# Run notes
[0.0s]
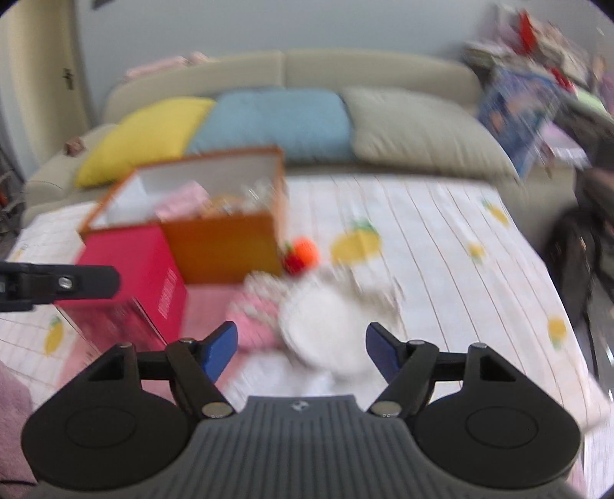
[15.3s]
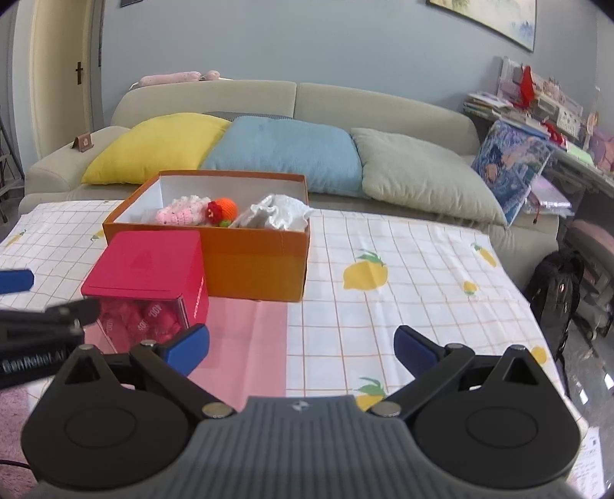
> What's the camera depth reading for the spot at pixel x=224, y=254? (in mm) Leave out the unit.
357
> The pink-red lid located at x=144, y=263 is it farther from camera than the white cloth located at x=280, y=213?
No
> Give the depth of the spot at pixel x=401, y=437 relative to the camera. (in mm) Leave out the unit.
45
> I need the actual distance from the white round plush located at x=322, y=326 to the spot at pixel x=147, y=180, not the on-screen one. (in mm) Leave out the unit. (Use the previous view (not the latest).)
429
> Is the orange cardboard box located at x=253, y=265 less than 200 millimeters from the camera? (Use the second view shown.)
No
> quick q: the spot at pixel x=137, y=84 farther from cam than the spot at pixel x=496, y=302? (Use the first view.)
Yes
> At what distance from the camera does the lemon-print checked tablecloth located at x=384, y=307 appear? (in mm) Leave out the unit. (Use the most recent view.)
417
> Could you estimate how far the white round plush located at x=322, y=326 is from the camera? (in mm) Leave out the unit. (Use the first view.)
315
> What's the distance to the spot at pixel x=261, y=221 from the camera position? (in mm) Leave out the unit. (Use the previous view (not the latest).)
312
